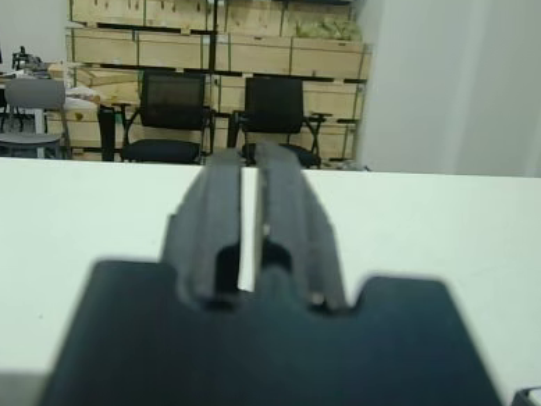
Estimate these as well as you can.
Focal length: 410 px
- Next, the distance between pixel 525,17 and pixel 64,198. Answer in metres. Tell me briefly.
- As the crow flies, pixel 525,17 to pixel 64,198 is 3.29 metres.
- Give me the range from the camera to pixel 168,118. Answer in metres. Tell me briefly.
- The estimated depth of pixel 168,118 from the camera is 2.82 metres.
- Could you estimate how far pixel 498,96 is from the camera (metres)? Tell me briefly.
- Seen from the camera, pixel 498,96 lies at a depth of 2.97 metres.
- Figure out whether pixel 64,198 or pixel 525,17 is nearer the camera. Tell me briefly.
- For pixel 525,17 versus pixel 64,198, closer to the camera is pixel 64,198.
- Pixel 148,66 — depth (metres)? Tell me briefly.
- Pixel 148,66 appears at a camera distance of 2.93 metres.
